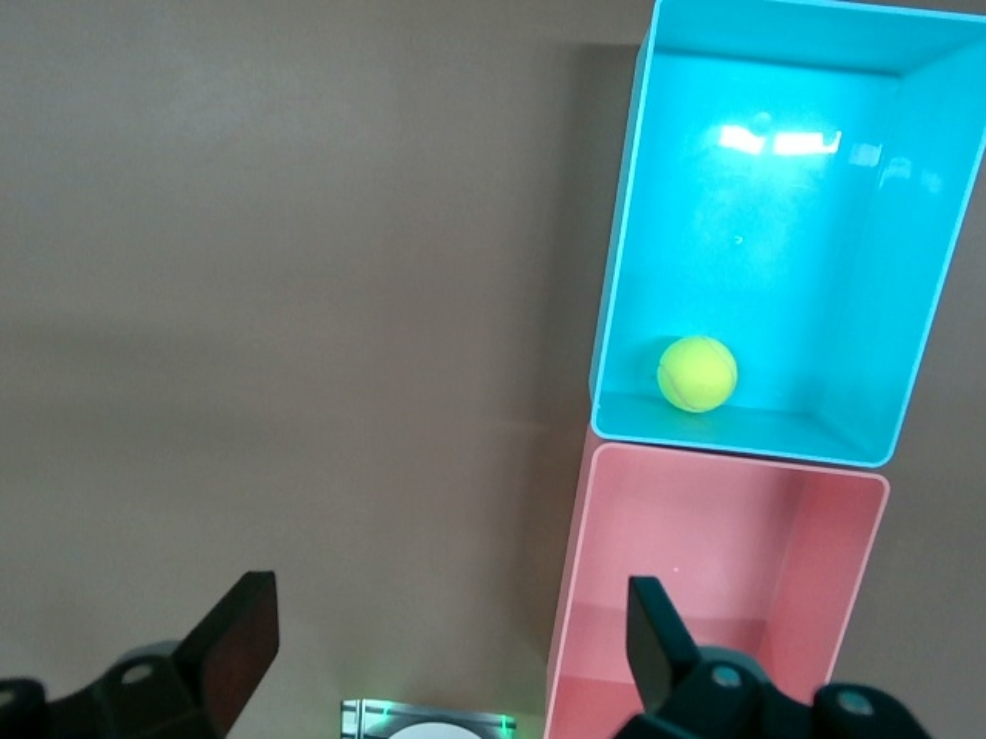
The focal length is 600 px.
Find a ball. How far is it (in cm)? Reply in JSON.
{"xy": [697, 370], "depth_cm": 49.9}
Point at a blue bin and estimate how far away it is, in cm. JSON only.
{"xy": [803, 154], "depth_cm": 50.6}
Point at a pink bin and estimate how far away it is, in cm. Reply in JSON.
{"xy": [758, 545], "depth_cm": 59.6}
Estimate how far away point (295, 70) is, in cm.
49.9
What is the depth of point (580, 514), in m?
0.516
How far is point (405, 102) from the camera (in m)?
0.503
